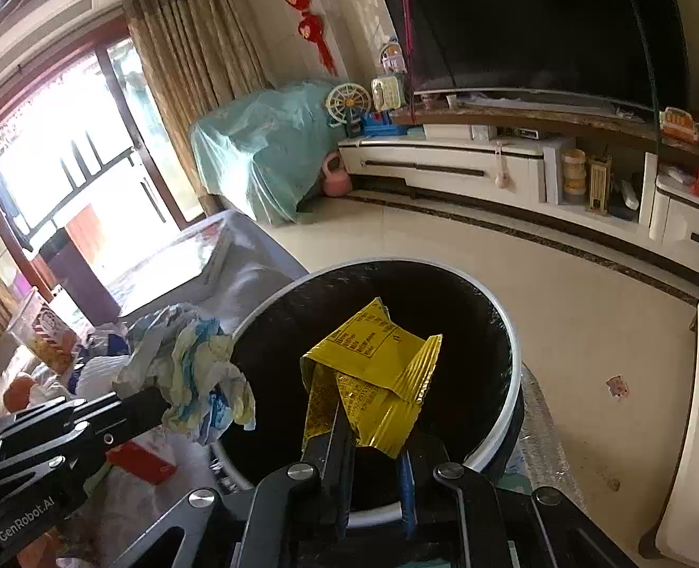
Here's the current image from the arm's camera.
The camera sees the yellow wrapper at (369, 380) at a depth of 11 cm.
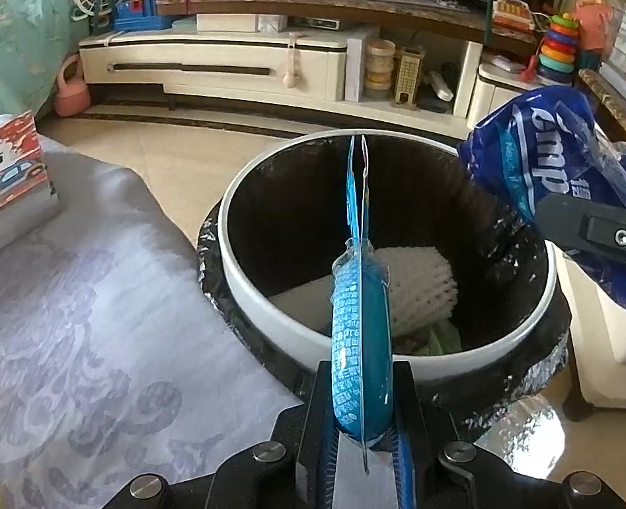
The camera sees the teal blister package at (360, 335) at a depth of 10 cm.
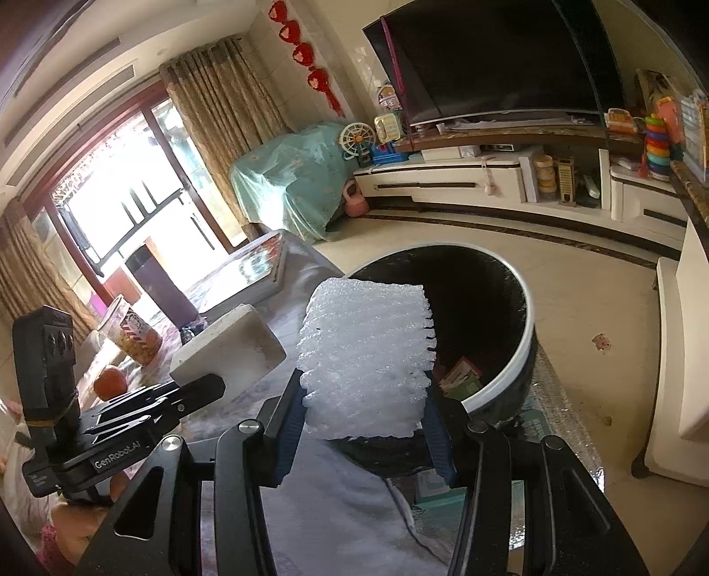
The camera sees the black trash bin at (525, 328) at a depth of 15 cm.
